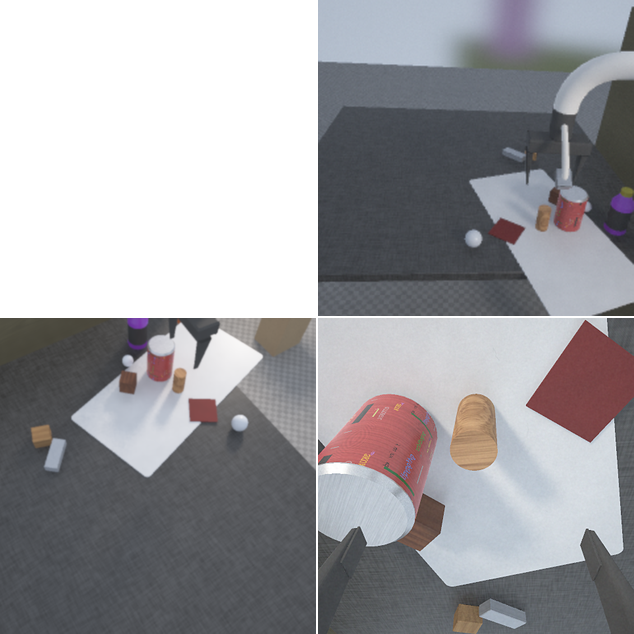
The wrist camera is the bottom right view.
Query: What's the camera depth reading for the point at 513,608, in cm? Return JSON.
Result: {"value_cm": 47.6}
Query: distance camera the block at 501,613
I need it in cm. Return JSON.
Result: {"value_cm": 45.4}
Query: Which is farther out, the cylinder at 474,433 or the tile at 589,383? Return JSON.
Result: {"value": "tile"}
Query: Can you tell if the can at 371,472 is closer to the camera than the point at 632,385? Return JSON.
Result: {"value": true}
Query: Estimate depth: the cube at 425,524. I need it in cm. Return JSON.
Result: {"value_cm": 27.9}
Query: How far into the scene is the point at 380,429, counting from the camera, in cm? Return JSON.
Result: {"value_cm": 18.3}
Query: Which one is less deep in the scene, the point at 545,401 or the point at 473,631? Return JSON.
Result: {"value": "point at 545,401"}
